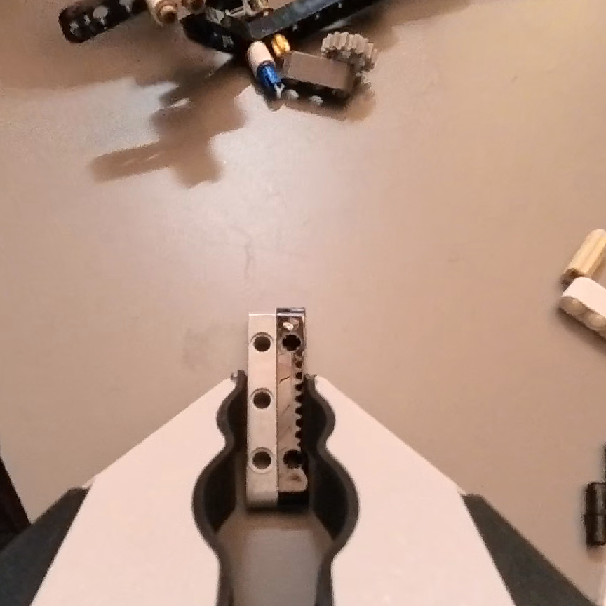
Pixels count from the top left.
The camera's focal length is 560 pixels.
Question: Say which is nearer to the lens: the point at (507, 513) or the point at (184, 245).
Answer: the point at (507, 513)

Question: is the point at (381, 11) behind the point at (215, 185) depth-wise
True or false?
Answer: true

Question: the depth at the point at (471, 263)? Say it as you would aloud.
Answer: eighteen centimetres

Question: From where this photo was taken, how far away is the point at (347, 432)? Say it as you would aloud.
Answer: eleven centimetres

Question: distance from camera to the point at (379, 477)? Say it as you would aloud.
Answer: nine centimetres

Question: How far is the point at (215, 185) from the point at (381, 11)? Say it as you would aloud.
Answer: nine centimetres

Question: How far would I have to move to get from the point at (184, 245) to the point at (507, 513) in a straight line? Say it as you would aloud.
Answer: twelve centimetres

